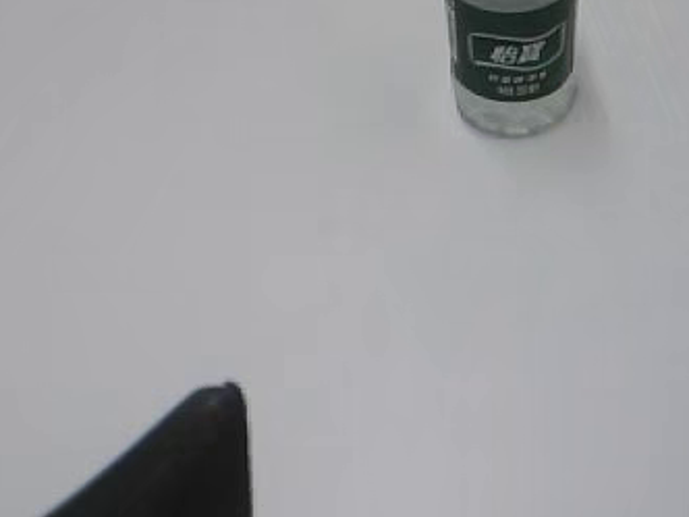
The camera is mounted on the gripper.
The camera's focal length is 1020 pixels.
Tell me if the point at [13, 167] is nearer to the camera than 40 inches.
Answer:
yes
Looking at this photo, is the point at [129, 262] or the point at [218, 482] farther from where the picture was taken?
Answer:
point at [129, 262]
Report the depth value at the point at [679, 358]. [inches] A rough figure will do.
Answer:
15
Going by depth from the camera, is the point at [607, 63] the nearer one relative to the point at [102, 401]?
Answer:
no
How far are the point at [13, 167] and the point at [129, 262] from each other, in inches? A rough figure will do.
Answer:
4
Let me know the depth of the point at [140, 208]. [inches] A rough figure will do.
Answer:
19
